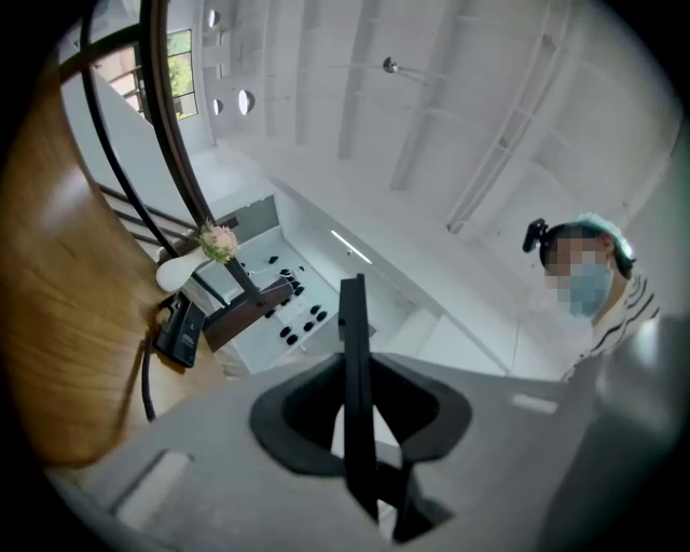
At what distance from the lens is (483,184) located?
170.4cm

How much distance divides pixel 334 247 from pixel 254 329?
115.02 inches

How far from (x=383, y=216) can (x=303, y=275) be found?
2.599m

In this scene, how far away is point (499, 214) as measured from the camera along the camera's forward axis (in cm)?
182.6

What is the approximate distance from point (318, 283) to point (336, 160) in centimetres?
302.8

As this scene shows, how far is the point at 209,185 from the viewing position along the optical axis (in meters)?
2.674

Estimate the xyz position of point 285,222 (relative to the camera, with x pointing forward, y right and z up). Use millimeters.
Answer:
(4290, -1868, 1467)

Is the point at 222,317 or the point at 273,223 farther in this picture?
the point at 273,223

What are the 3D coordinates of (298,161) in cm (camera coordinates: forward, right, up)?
(314.3, -120.3, 255.2)

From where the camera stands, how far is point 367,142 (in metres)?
2.792

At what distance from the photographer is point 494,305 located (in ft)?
5.567

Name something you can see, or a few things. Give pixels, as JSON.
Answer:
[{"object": "handset", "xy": [181, 332]}]

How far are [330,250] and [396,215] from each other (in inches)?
99.02

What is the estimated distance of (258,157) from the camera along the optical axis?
3156mm

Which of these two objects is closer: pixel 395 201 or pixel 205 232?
pixel 205 232

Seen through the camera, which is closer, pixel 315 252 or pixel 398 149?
pixel 398 149

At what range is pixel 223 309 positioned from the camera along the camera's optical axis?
1030mm

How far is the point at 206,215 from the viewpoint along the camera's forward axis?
555 mm
